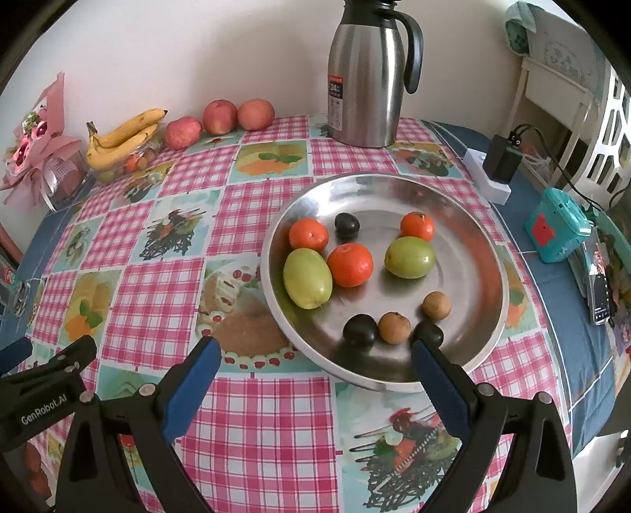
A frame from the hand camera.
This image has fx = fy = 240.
Query: Please tell me the depth of point (204,373) as seen from the camera. I need it in inches.
Result: 3.5 in
Query: Please tell me the depth of the round steel plate near (453,227) as seen from the camera. I need it in inches.
Result: 9.5 in
Query: Please tell me the depth of the steel thermos jug near (368,75) as seen from the camera. I need it in inches.
Result: 10.2 in
Query: Please tell me the depth of point (209,432) as seen from the camera. I need it in inches.
Result: 5.8 in
Query: Please tell me the depth of point (370,274) as seen from the camera. I need it in inches.
Result: 7.9 in
Query: Please tell me the depth of point (406,240) as seen from the camera. I need it in inches.
Result: 8.1 in
